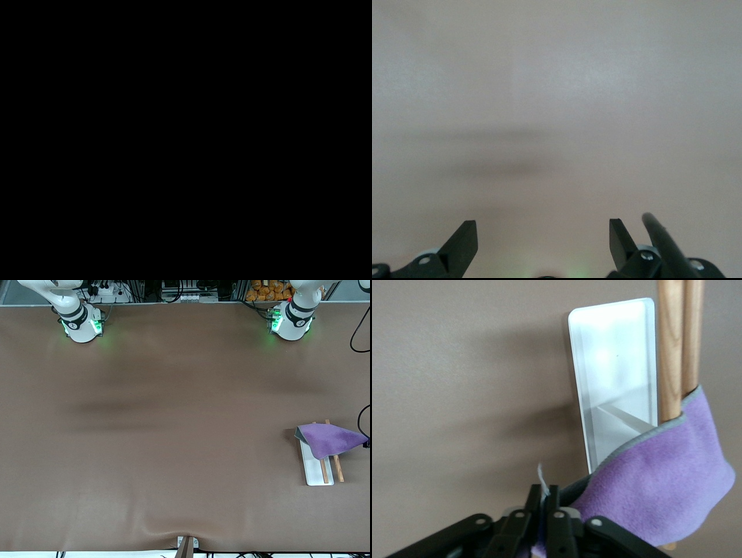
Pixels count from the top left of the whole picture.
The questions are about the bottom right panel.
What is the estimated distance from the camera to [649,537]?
16.5cm

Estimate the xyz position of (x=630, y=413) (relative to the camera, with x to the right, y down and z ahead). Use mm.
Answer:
(98, -12, 306)

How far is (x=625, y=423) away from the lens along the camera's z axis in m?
0.238

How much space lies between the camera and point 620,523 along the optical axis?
157mm

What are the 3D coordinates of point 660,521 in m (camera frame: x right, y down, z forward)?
(0.077, 0.076, 0.169)

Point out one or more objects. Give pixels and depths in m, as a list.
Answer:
- rods (672, 349): 0.153 m
- towel (660, 483): 0.171 m

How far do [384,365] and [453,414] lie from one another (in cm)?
8.3

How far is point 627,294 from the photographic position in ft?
0.860

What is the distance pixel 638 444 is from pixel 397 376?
25.3 cm

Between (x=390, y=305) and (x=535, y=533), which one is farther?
(x=390, y=305)

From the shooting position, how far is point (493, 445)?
0.931ft

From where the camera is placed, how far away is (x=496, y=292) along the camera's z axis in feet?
0.772

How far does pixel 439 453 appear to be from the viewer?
0.272 meters

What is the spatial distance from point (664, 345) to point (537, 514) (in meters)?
0.140

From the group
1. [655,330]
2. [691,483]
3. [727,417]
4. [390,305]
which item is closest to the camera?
[691,483]

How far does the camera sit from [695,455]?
0.181m

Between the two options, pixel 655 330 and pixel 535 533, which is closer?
pixel 535 533

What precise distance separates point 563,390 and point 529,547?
0.641 feet
